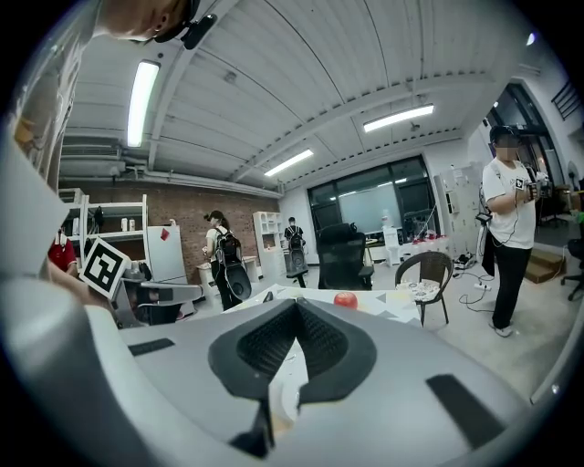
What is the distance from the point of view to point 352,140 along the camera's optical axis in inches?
103.55

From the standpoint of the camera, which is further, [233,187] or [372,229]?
[372,229]

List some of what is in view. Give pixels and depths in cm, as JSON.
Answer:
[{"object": "apple", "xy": [345, 298], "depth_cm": 40.0}]

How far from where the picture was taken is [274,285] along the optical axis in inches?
31.90

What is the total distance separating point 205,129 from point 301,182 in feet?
10.132

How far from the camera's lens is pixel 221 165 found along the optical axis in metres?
2.801

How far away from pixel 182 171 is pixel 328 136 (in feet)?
10.991

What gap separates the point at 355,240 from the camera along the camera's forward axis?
48.02 inches

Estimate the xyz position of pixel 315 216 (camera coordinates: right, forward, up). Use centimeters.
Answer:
(64.3, 456.1, 50.5)

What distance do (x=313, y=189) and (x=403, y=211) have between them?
283.2 cm

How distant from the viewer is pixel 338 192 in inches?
160.61

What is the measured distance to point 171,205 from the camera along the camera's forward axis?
2.261m

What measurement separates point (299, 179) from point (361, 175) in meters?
1.924

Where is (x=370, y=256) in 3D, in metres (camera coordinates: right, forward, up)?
(1.577, 2.714, -0.536)

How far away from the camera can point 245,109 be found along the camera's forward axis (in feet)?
5.066

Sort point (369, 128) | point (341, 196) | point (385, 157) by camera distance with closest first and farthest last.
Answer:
point (369, 128)
point (385, 157)
point (341, 196)

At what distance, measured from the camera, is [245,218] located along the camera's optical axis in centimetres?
374.5

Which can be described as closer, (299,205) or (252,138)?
(252,138)
